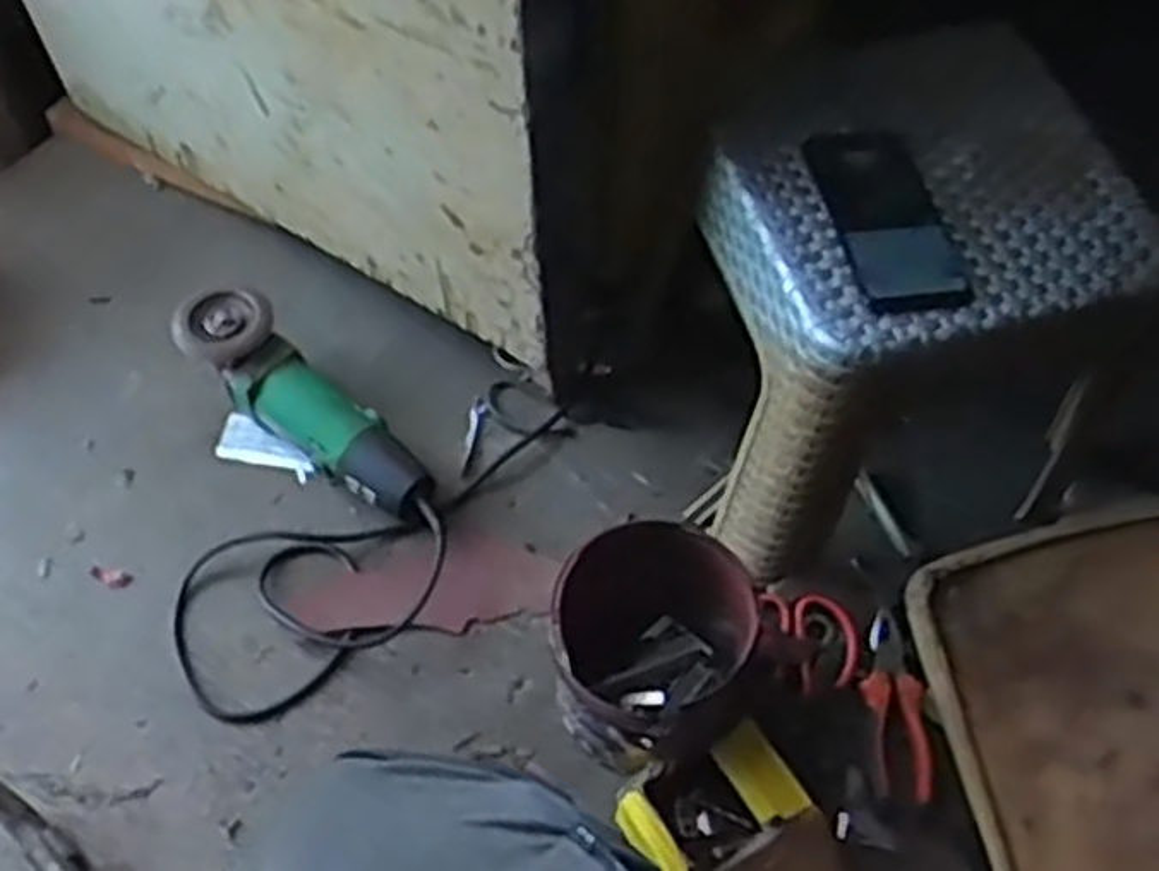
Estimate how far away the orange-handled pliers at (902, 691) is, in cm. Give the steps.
Opposite edges: (884, 609), (917, 803)
Physical size across the view ≈ 16.3 cm
Size in pixels = √((917 - 884)² + (803 - 609)²) = 197 px
Focal length ≈ 1170 px
Depth = focal length × physical size / size in pixels = 1170 × 16.3 / 197 = 96.8 cm
